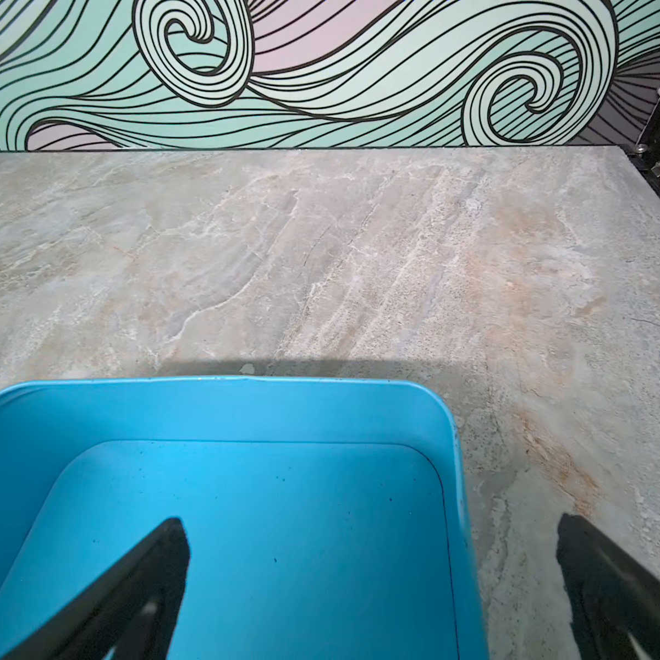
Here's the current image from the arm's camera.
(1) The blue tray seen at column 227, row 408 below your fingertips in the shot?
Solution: No.
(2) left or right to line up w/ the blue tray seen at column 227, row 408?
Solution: Left.
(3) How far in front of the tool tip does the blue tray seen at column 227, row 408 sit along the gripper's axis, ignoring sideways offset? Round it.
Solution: 3in.
